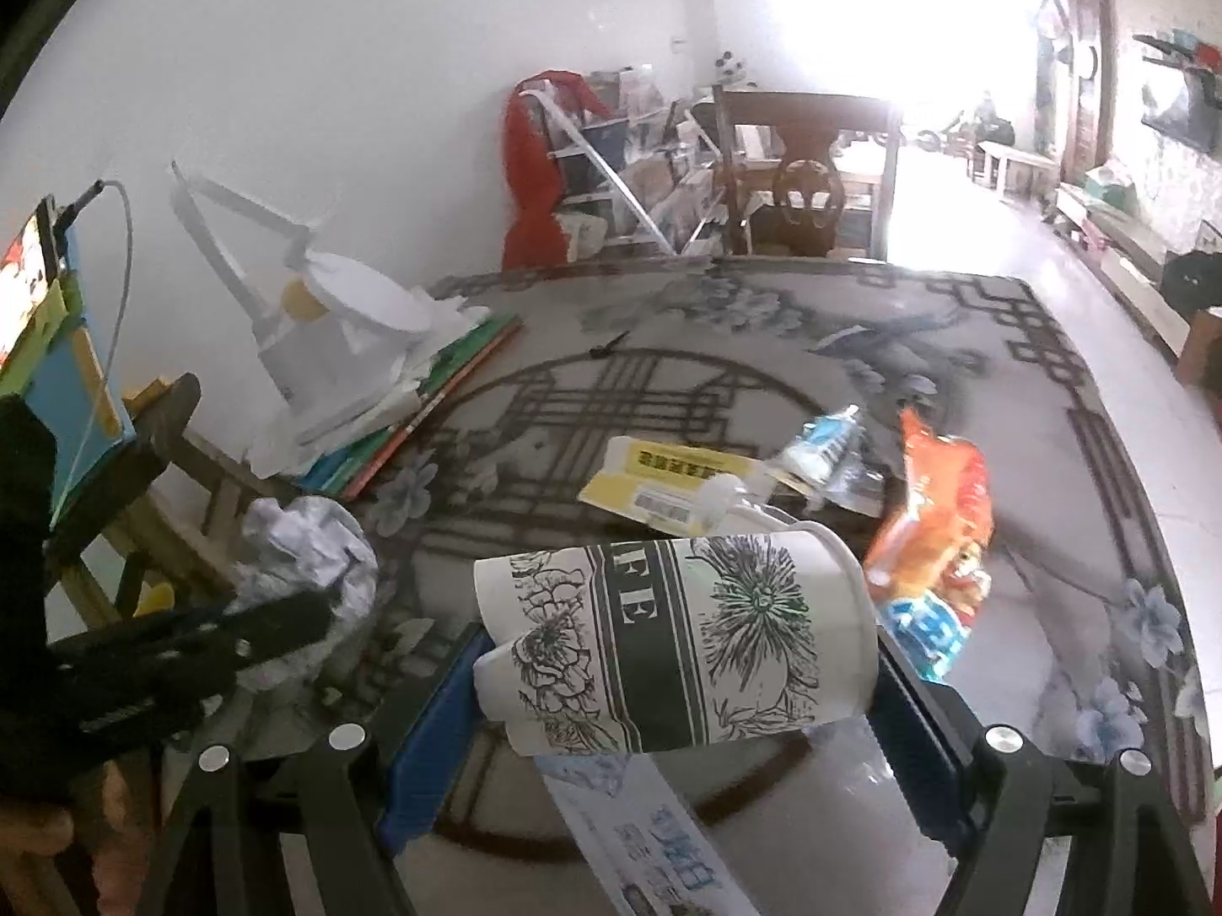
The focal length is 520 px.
Let's figure out how wide the crushed cup is. Use cm. Answer: roughly 4.4 cm
What depth would a depth sensor at the camera report for the crushed cup, in cm? Answer: roughly 9.9 cm
